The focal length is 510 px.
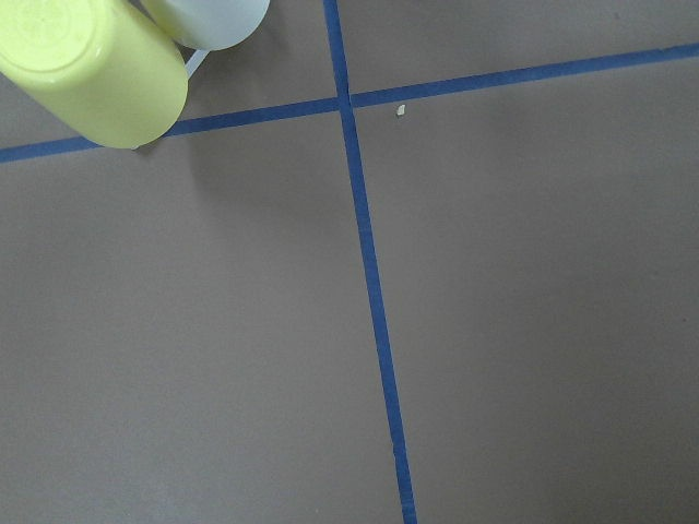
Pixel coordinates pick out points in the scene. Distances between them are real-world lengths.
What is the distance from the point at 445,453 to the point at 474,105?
256mm

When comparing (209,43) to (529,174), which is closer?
(209,43)

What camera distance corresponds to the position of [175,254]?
0.37 m

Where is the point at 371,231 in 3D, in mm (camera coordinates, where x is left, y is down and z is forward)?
(-16, -24, 370)

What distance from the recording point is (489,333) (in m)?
0.37

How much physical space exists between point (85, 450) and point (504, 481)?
1.015 feet

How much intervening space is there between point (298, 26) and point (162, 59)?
0.14 meters

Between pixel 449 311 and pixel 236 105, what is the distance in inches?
8.46

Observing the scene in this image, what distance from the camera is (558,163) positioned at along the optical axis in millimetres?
369

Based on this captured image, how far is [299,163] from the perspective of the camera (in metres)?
0.37

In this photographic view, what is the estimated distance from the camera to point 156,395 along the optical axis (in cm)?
37.2

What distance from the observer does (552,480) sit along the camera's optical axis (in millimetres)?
376

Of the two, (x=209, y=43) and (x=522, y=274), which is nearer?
(x=209, y=43)

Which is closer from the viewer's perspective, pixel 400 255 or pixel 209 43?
pixel 209 43

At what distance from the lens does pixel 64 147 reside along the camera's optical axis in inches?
14.39

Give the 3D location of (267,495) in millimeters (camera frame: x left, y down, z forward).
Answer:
(61, 170, 375)

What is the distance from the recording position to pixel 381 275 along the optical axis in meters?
0.37

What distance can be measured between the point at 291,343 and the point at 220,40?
0.672ft

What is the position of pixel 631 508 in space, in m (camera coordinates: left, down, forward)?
(-0.211, 0.182, 0.378)

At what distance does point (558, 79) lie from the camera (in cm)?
36.8

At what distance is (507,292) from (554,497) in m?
0.16
